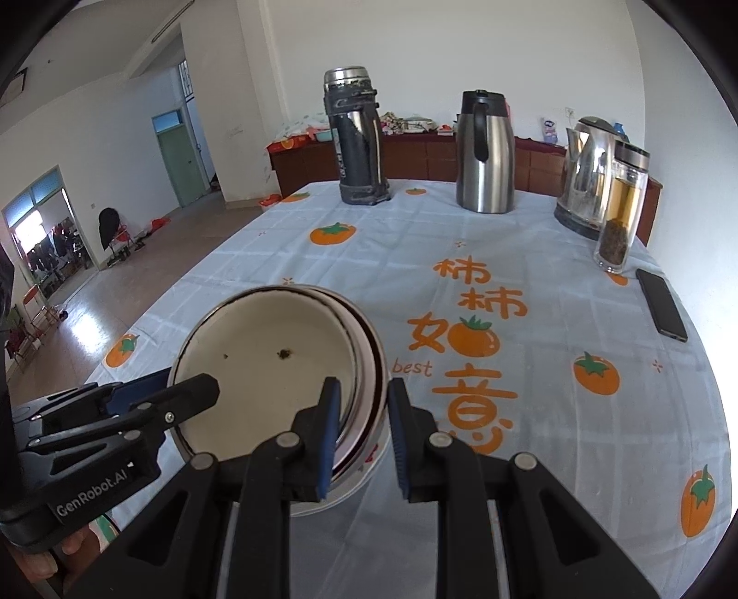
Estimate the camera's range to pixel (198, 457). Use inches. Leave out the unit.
2.6

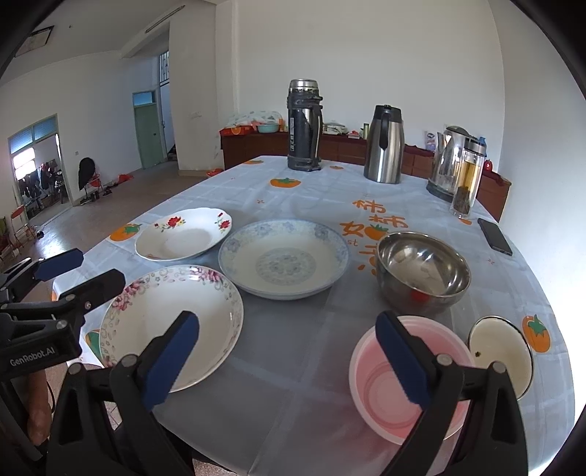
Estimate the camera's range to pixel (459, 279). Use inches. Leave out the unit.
8.3

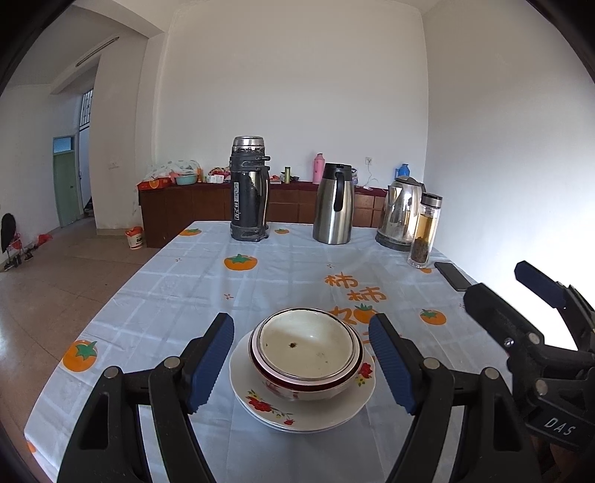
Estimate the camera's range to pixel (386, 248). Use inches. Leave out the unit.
29.1

